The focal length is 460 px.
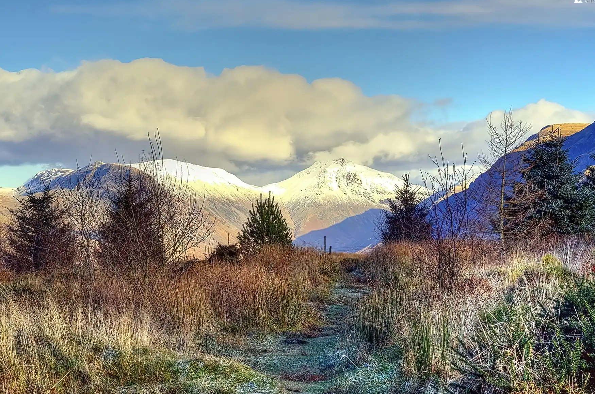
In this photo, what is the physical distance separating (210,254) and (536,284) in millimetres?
11083

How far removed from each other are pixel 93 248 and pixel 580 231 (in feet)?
59.4

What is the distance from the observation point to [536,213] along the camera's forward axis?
59.8ft

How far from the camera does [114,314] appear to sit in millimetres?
6756

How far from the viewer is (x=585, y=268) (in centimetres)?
894

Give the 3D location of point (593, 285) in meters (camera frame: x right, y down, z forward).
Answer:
(2.75, 0.83, 4.28)

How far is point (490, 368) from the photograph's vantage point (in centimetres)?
366

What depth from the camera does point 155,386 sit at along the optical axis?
14.9 feet

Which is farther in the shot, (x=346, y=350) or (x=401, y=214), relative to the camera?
(x=401, y=214)

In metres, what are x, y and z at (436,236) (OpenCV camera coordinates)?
(2.36, 0.66, 7.74)

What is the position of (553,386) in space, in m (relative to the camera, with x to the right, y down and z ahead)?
(1.87, 1.39, 3.36)

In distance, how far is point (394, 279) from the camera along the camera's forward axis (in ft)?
38.8

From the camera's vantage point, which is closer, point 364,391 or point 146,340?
point 364,391

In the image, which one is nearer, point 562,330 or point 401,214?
point 562,330

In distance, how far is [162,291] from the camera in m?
7.91

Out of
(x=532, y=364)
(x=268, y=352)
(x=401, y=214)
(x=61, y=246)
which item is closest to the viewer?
(x=532, y=364)

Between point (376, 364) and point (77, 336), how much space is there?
3.62 meters

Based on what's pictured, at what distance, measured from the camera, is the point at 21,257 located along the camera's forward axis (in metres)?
23.3

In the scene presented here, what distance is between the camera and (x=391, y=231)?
28503mm

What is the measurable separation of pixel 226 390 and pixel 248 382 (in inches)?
16.5

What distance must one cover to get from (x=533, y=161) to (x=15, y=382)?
18.5 metres

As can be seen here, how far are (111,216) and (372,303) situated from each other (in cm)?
660

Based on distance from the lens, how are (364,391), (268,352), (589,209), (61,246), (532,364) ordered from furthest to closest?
(589,209), (61,246), (268,352), (364,391), (532,364)
